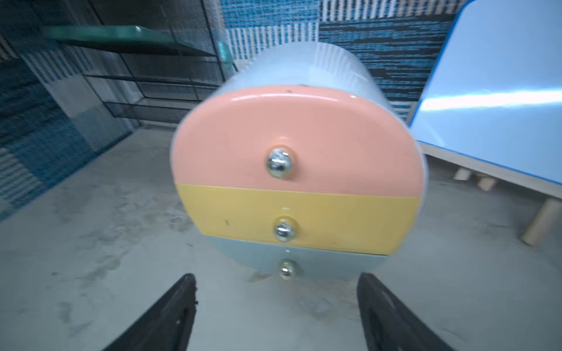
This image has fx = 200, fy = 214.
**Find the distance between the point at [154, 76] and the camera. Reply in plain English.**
It's 0.595 m away.

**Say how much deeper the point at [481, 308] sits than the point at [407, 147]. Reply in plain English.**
Just about 0.123 m.

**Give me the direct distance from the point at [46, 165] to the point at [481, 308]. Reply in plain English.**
About 0.937 m, straight-line.

